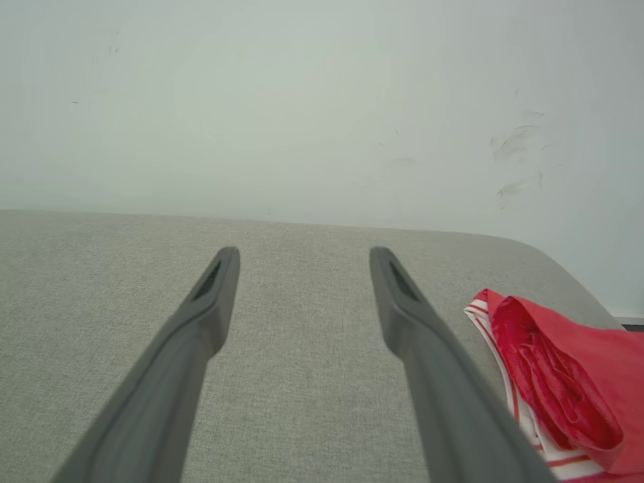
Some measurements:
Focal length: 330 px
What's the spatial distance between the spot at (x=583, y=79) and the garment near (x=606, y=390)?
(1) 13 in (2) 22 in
2

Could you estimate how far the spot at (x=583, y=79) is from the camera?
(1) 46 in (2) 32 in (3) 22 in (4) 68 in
3

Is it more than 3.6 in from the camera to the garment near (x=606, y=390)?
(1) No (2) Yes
2

